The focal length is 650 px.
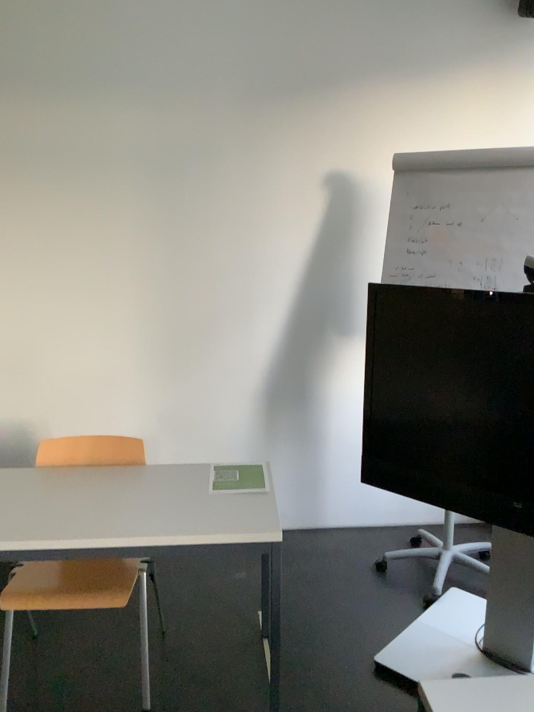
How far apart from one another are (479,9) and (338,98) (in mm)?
790

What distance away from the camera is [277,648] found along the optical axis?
6.83ft

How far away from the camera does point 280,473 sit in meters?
3.46

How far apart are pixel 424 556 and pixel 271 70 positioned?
2427 millimetres

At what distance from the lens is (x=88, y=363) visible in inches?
128

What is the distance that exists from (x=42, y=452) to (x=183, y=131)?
1.60 meters

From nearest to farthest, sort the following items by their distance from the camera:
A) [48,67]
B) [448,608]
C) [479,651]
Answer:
[479,651] → [448,608] → [48,67]

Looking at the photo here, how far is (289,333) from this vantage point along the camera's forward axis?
3.32m

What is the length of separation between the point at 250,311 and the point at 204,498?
132cm

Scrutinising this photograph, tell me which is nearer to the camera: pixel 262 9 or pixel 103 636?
pixel 103 636

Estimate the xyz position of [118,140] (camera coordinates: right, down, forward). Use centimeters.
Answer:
(-70, -101, 305)

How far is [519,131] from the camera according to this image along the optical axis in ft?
10.7

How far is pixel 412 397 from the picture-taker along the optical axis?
2.51 meters

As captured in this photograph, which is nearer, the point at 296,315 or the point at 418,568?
the point at 418,568

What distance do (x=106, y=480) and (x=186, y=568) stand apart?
0.99 metres

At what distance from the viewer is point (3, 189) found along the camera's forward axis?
3033 millimetres

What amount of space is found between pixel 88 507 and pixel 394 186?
1.93 metres

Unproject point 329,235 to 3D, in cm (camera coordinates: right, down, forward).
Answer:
(31, -60, 324)

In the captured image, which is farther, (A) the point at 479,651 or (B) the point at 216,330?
(B) the point at 216,330

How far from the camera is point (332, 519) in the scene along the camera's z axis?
351 centimetres

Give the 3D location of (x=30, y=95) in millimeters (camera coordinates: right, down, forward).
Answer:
(-1082, -1193, 2970)

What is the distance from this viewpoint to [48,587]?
2091mm

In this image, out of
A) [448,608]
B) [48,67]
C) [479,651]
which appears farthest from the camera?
[48,67]
